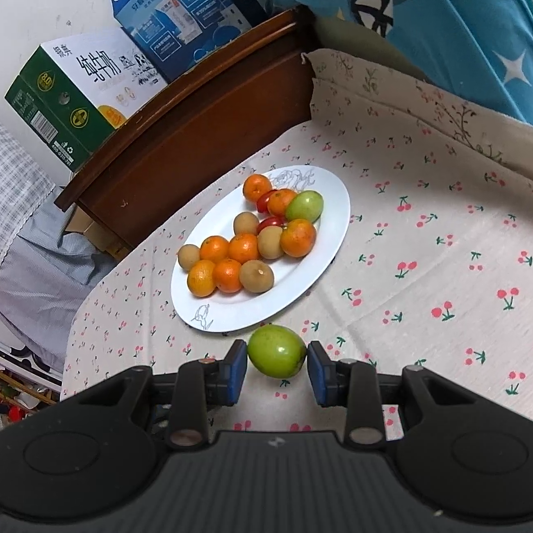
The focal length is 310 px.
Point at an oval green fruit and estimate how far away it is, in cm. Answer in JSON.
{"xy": [305, 206], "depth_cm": 25.8}
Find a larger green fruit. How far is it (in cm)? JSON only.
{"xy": [276, 350], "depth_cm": 14.1}
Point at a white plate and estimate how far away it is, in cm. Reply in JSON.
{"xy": [217, 313], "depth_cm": 26.0}
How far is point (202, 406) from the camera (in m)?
0.070
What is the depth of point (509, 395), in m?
0.115
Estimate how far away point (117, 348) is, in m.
0.342
